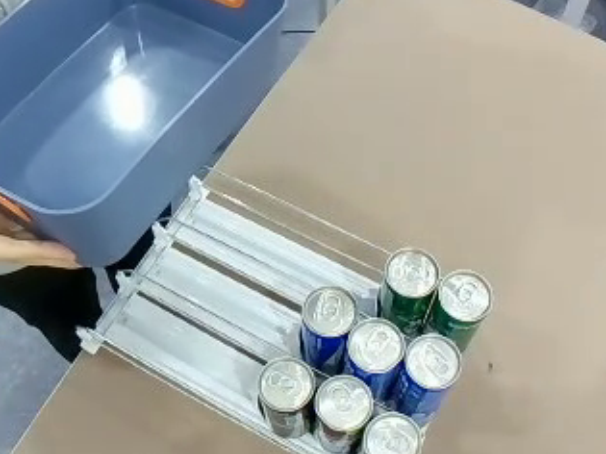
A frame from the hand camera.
how much farther pixel (50, 429) is than pixel (354, 435) = 9.7 centimetres
true distance pixel (379, 185) to pixel (589, 312) = 29.8 centimetres
pixel (379, 185) depth estimate = 85.1 centimetres
depth reading for pixel (589, 312) = 77.2 centimetres
pixel (424, 401) to pixel (108, 158) straight line = 35.7 centimetres
pixel (354, 435)–pixel (449, 41) distance = 61.3 centimetres
nearest to cam (pixel (449, 41)|pixel (108, 158)) = pixel (108, 158)
